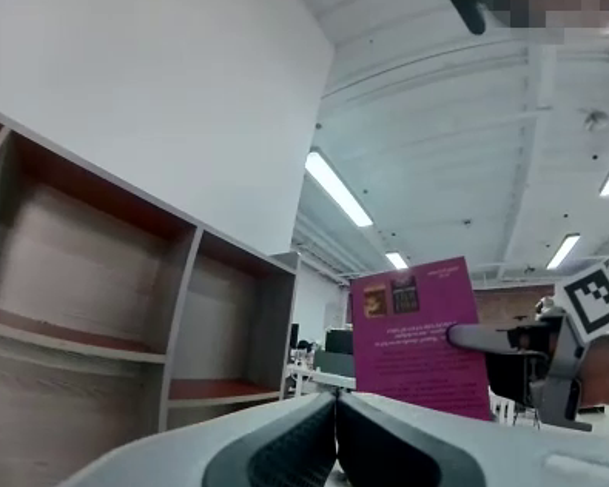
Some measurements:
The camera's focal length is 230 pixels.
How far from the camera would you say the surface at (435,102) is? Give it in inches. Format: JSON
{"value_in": 62.1}
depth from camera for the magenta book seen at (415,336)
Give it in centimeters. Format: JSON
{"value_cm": 24.0}
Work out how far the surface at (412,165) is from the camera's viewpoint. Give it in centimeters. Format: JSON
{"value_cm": 225.0}
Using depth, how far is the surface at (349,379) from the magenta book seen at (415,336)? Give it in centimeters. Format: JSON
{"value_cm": 241.1}
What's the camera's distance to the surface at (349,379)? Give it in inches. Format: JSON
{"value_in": 86.7}
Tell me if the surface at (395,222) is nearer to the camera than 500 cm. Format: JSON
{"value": true}
